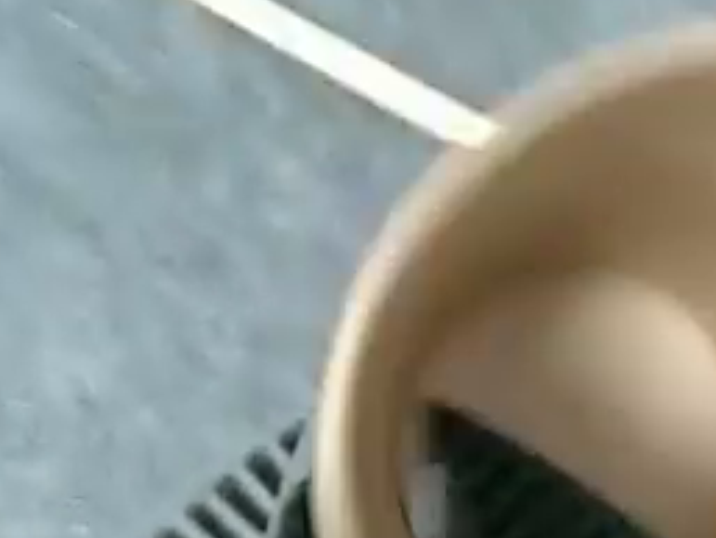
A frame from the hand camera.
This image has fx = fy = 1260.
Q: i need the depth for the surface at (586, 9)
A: 19.8 centimeters or so.
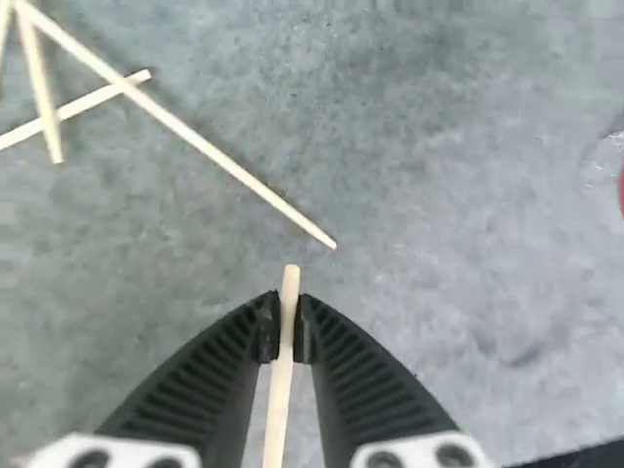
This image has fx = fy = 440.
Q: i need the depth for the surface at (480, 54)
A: 25.0 centimeters or so.
